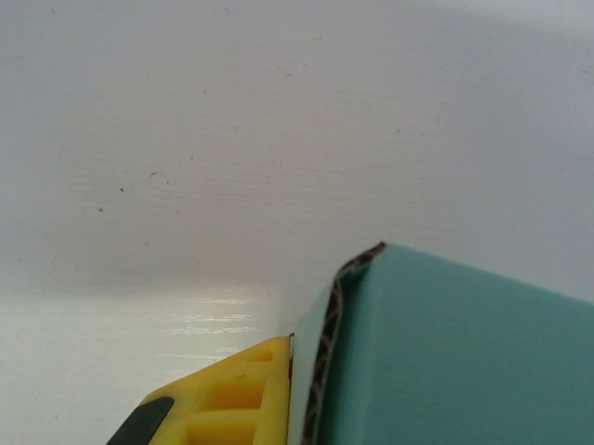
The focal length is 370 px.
For this image, determine the depth of the spot at pixel column 122, row 19. Give it in centimeters. Answer: 10.4
Looking at this photo, would you say the spot at pixel column 464, row 194 is nearer to the camera than the spot at pixel column 161, row 160? Return a boolean. Answer: false
how far away is the spot at pixel column 157, row 366 from the camera in this shot
Give it in centimeters. Answer: 11.6
Let me check the distance from the spot at pixel column 157, row 366 to the spot at pixel column 464, row 194. Give it in centimeters. Answer: 12.1
Pick the nearer of the spot at pixel column 283, row 360 and the spot at pixel column 424, row 82. Answer: spot at pixel column 283, row 360
From the camera, how far is the spot at pixel column 419, row 20 in centimeters? Answer: 12.2
Estimate, in the real 3D scene, the distance from the spot at pixel column 424, row 82 to the spot at pixel column 419, row 20. Give it in centimeters. Answer: 2.1
